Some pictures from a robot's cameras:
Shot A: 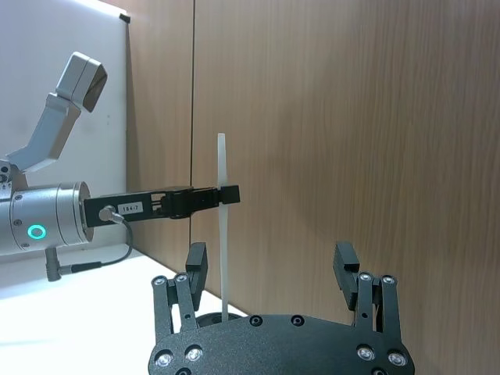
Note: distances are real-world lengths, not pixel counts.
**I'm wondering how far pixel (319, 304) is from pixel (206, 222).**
approx 30.3 centimeters

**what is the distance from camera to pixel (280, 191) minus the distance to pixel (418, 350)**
It's 14.5 centimeters farther away.

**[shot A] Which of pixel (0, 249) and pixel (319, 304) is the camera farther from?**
Pixel (319, 304) is farther.

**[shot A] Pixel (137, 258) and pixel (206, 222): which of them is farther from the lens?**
Pixel (137, 258), by depth.

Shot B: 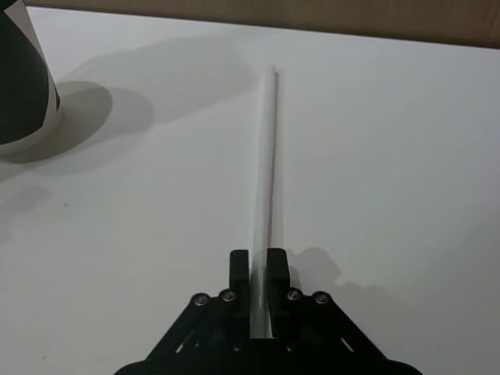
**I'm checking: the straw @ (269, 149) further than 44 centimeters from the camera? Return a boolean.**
false

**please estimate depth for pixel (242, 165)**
22.0 centimeters, roughly.

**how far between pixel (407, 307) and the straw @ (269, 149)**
roughly 10.9 centimeters

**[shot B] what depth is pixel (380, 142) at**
The camera is 22.3 centimeters from pixel (380, 142).

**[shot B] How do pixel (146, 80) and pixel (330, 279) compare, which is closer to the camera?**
Pixel (330, 279) is nearer.

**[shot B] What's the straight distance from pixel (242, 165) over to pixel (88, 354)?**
Somewhere around 11.9 centimeters.

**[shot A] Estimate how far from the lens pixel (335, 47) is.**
Roughly 42.0 centimeters from the viewpoint.

